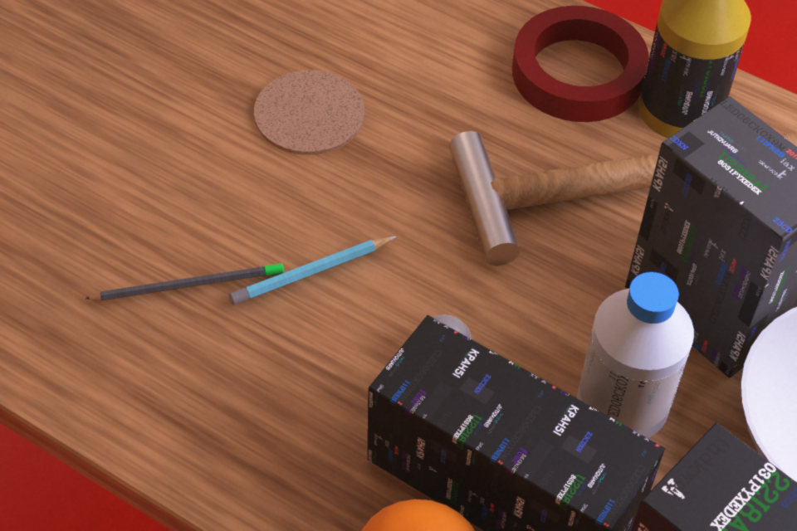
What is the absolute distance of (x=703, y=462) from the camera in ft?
2.462

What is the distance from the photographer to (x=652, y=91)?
3.693 ft

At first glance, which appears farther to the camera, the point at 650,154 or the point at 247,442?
the point at 650,154

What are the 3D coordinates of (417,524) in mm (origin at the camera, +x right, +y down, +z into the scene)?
(11, 153, 856)

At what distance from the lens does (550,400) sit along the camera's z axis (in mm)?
890

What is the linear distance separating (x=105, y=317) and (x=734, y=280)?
1.429 feet

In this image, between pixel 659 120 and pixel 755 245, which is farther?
pixel 659 120

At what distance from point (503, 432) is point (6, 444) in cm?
95.0

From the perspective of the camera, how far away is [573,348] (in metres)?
1.023

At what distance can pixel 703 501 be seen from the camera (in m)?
0.737

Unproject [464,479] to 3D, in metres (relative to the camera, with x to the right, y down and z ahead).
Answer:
(0.041, 0.133, 0.903)

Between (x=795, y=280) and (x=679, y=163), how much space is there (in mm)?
118

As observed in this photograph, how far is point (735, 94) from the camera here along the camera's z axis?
117.5 cm

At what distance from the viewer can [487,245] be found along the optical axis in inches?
41.34

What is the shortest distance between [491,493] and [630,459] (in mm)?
89

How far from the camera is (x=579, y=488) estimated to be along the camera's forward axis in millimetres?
854

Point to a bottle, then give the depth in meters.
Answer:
[638, 353], 0.905 meters

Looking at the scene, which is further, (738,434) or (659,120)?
(659,120)
